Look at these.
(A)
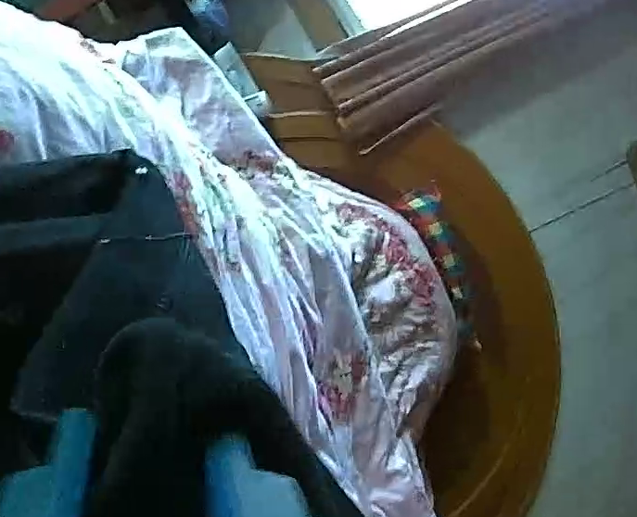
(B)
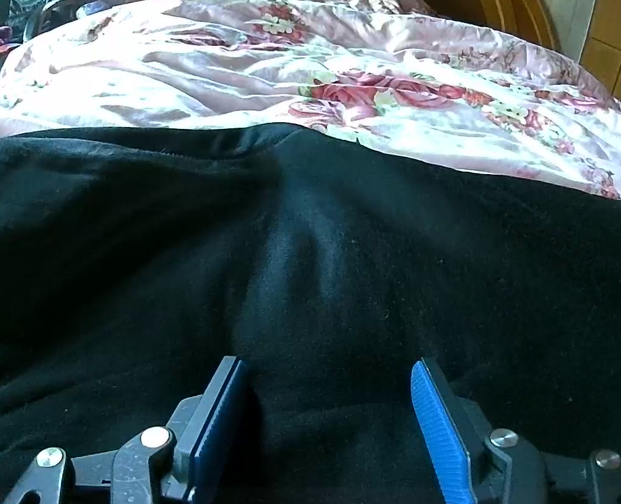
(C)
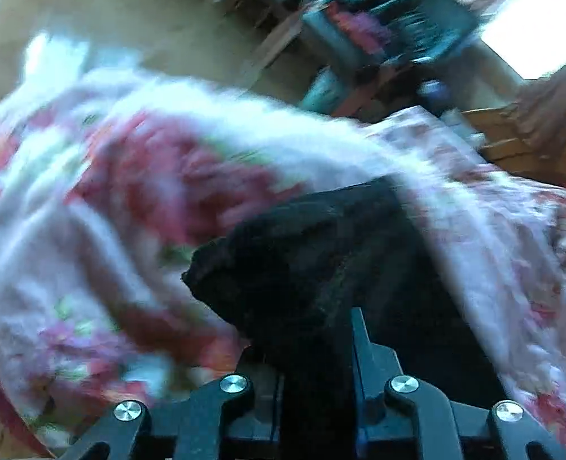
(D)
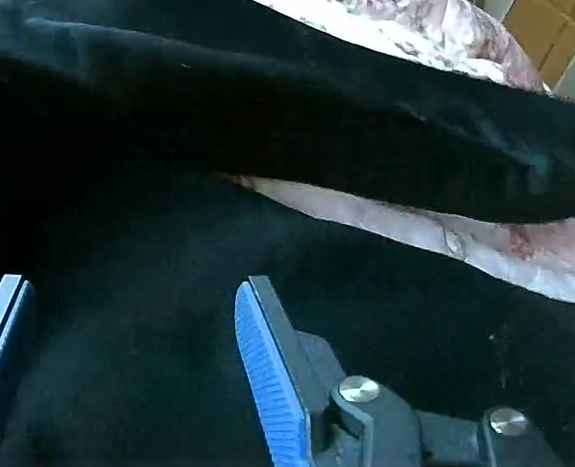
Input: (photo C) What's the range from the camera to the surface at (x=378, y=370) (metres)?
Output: 0.09 m
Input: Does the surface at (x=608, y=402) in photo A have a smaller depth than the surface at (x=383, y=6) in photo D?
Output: no
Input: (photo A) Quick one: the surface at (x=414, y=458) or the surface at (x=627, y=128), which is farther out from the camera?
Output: the surface at (x=627, y=128)
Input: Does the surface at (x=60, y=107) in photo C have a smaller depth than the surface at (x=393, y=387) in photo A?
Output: yes
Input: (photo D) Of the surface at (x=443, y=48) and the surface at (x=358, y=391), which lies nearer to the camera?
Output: the surface at (x=358, y=391)
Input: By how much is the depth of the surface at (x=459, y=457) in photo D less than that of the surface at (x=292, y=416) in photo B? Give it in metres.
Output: 0.02 m
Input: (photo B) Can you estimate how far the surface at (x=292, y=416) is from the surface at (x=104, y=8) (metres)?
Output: 1.95 m
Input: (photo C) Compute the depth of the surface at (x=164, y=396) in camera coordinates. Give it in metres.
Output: 0.12 m
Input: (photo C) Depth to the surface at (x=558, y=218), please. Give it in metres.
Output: 1.05 m
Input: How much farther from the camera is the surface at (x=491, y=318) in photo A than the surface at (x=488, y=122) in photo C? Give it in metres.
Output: 0.37 m
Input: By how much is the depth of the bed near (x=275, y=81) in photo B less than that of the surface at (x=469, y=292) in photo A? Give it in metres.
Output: 1.57 m
